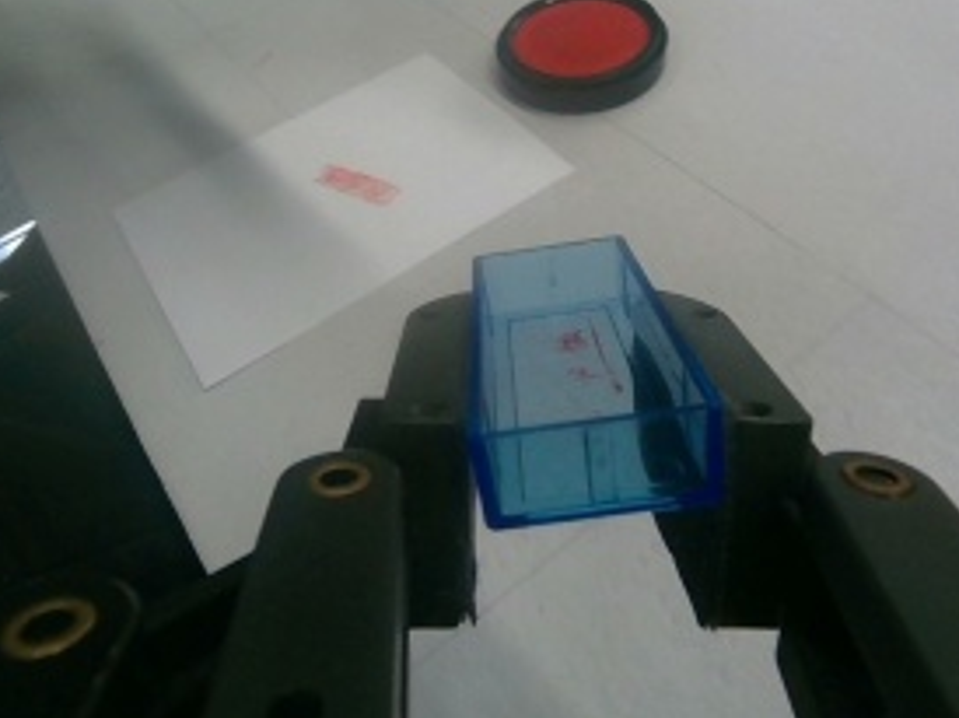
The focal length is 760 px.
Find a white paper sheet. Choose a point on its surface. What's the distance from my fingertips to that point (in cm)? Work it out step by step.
Where the fingertips would meet: pixel (552, 358), depth ≈ 11.2 cm
White paper sheet: pixel (306, 218), depth ≈ 28.1 cm
Ahead = object depth - fingertip depth = 28.1 - 11.2 = 16.9 cm
Right of the fingertips ≈ -7.8 cm
Down from the fingertips ≈ -4.2 cm
Distance = sqrt(ahead^2 + right^2 + down^2) = sqrt(16.9^2 + (-7.8)^2 + (-4.2)^2) = 19.1 cm
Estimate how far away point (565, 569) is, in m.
0.193
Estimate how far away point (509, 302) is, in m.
0.131
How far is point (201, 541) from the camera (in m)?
0.210
